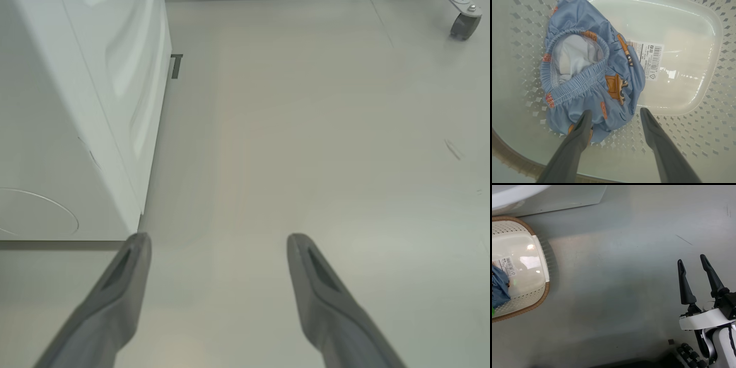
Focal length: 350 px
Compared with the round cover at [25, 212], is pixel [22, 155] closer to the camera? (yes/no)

yes

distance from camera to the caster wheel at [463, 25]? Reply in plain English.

The caster wheel at [463, 25] has a depth from the camera of 76.6 cm.

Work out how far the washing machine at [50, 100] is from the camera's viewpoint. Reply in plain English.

The camera is separated from the washing machine at [50, 100] by 23.8 cm.

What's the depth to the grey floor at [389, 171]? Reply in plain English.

Measured from the camera, the grey floor at [389, 171] is 53.4 cm away.

